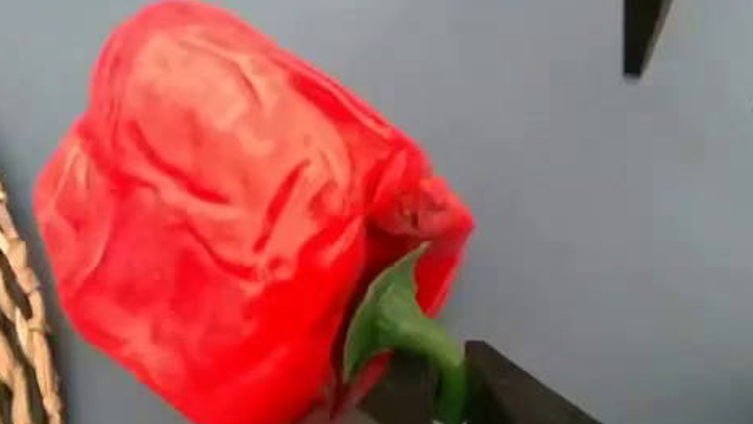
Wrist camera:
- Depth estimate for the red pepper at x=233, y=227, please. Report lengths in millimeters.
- 86 mm
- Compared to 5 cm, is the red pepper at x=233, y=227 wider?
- yes
